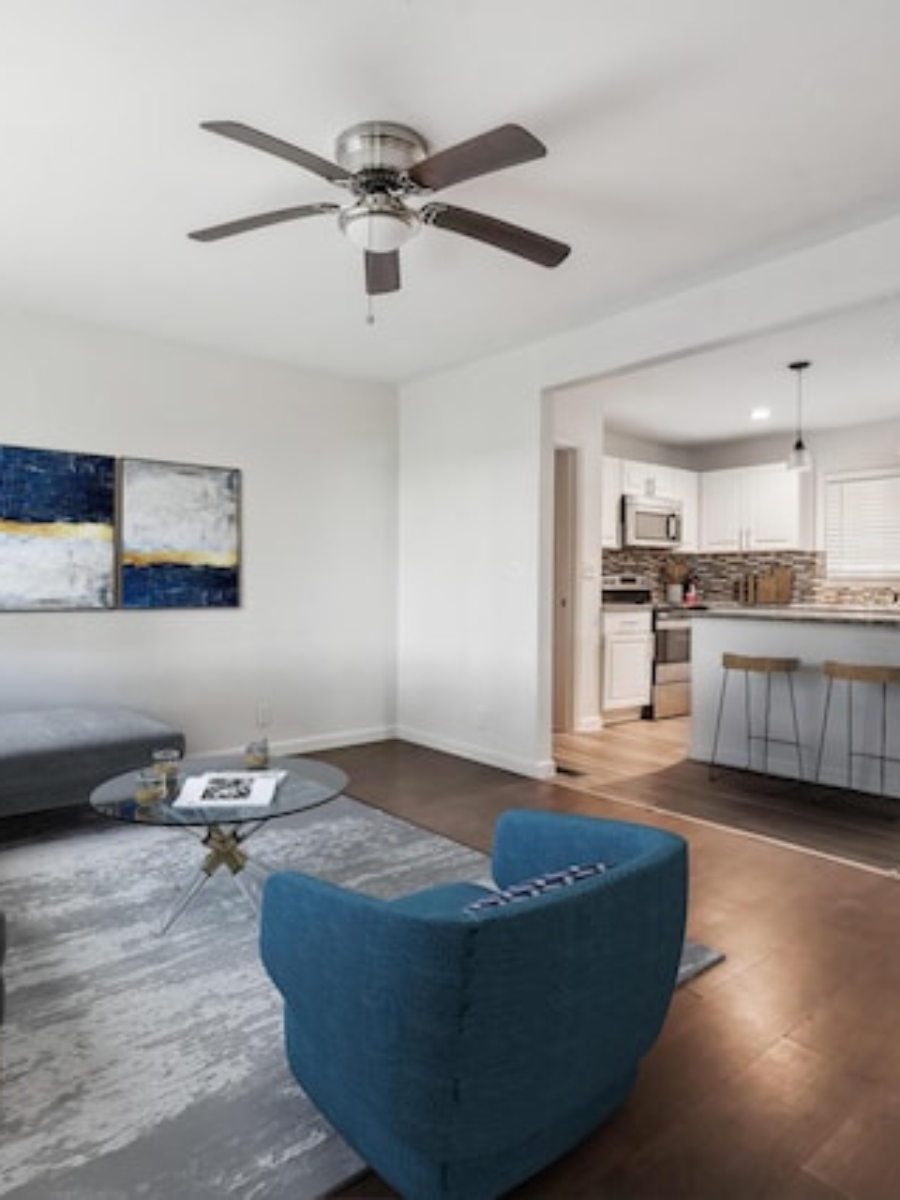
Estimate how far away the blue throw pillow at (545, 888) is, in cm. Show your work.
Edges: (469, 904), (608, 868)
Physical size ≈ 27.3 cm
Size in pixels = √((608 - 469)² + (904 - 868)²) = 144 px
Focal length ≈ 760 px
Depth = focal length · physical size / size in pixels = 760 · 27.3 / 144 = 144.1 cm
